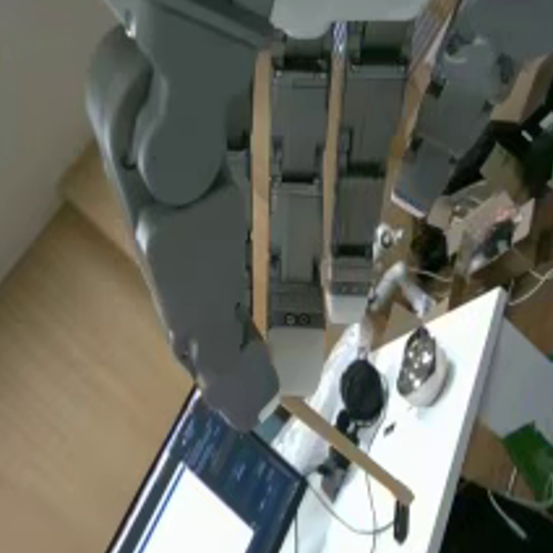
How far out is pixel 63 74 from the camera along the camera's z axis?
6.743 feet

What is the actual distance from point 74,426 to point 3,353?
594mm

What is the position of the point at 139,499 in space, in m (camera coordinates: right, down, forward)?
(-0.313, 0.385, 0.817)

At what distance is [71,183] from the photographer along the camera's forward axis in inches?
98.13

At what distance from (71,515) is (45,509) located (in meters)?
0.153

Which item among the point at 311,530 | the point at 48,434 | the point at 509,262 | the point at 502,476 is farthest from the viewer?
the point at 48,434

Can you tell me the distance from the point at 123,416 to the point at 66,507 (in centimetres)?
50.1

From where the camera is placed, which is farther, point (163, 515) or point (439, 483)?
point (163, 515)

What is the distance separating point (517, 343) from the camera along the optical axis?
648mm

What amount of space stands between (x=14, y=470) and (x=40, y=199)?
130.9 cm

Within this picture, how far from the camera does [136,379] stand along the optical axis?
8.058ft

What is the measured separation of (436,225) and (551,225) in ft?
2.607

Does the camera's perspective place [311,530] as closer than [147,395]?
Yes

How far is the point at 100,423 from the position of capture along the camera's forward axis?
2353 millimetres

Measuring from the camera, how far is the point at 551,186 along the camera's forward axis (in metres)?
1.951

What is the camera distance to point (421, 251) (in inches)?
117.45

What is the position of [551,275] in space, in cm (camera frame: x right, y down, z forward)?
(130.3, -0.5, 164.4)

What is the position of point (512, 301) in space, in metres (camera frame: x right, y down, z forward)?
(1.238, 0.098, 1.829)

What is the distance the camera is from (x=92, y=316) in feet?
8.160

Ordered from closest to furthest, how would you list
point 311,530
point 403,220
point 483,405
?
point 483,405 → point 311,530 → point 403,220

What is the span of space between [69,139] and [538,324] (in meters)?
2.798

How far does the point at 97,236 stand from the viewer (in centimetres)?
261.8
